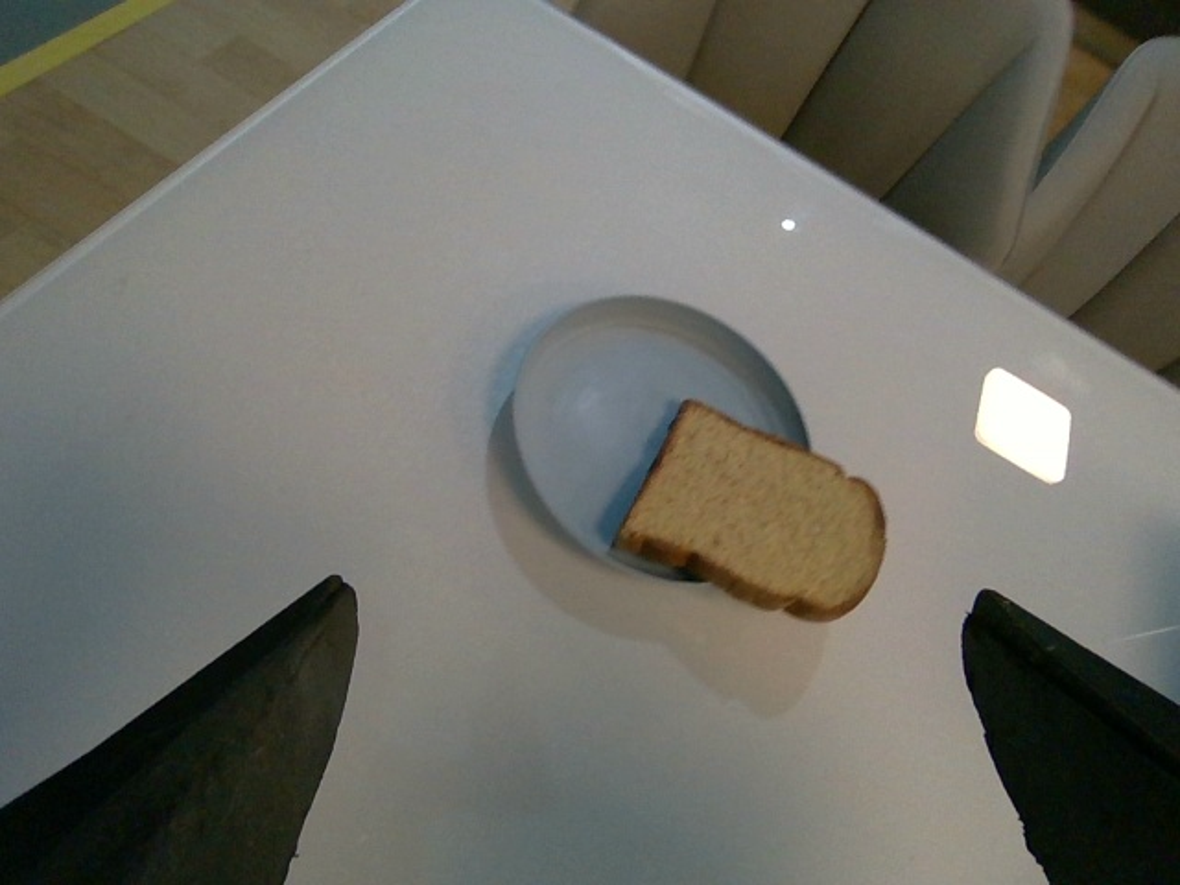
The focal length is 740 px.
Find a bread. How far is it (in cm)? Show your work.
Pixel: (756, 531)
Edges: (650, 472), (878, 570)
Span in the image = √((878 − 650)² + (570 − 472)²) = 248 px
Real span ≈ 14.2 cm
Distance from the camera = focal length × real span / span in the image = 740 × 14.2 / 248 = 42.4 cm
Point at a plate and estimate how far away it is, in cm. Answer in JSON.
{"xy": [590, 395], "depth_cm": 47.1}
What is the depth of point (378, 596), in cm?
37.8
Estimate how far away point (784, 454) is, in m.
0.458
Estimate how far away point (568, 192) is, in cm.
55.5
